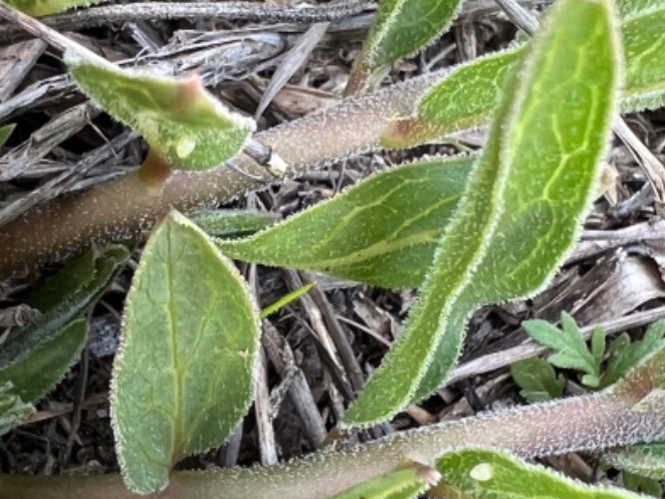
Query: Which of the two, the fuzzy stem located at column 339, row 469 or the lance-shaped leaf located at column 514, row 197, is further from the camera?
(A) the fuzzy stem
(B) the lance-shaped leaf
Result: (A) the fuzzy stem
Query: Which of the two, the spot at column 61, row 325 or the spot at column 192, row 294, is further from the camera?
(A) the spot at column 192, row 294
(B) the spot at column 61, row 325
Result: (B) the spot at column 61, row 325
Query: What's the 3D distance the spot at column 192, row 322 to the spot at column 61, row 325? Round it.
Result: 1 in
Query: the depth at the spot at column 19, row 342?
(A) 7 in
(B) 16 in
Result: (A) 7 in
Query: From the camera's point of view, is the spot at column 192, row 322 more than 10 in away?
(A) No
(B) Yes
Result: (A) No
